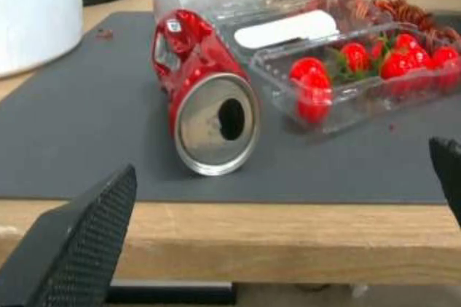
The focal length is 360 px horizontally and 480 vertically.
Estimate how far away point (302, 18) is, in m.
0.414
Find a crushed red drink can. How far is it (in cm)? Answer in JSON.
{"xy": [213, 105], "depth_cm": 21.2}
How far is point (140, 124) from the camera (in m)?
0.280
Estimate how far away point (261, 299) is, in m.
1.155
